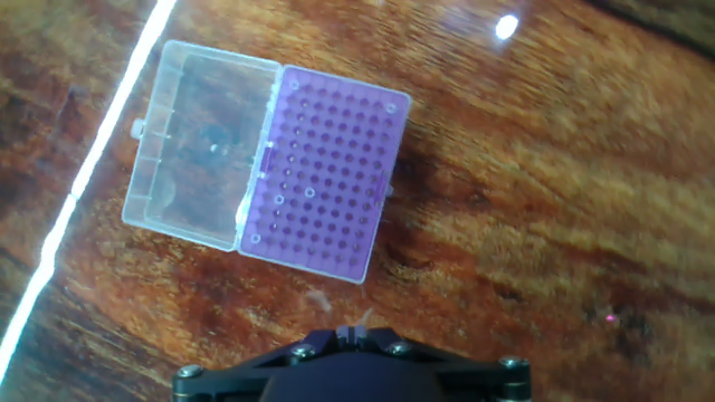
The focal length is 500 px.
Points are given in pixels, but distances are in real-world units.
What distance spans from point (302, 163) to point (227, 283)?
0.369 ft

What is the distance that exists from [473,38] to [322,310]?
220mm

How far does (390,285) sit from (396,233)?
0.04 metres

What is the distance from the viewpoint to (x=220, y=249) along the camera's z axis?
14.27 inches

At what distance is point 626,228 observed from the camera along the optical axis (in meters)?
0.35

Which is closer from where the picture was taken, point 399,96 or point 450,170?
point 399,96

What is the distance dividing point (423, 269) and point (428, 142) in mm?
90

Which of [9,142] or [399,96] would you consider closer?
[399,96]

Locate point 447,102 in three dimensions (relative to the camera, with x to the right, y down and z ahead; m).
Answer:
(0.061, -0.066, 0.356)

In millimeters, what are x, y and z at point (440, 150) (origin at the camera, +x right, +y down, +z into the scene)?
(56, -33, 356)

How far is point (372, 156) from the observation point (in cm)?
31.2

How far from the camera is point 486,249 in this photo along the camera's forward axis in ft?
1.16

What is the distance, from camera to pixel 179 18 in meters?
0.36

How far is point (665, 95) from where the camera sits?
0.35 metres

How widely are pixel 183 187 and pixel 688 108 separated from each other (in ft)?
1.17

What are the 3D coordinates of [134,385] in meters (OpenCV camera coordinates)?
(-0.163, 0.136, 0.365)

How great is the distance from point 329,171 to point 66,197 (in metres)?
0.20

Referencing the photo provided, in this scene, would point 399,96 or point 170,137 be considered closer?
point 399,96

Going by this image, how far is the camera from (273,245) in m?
0.32

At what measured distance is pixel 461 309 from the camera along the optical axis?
356 mm

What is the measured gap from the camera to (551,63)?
0.35 m
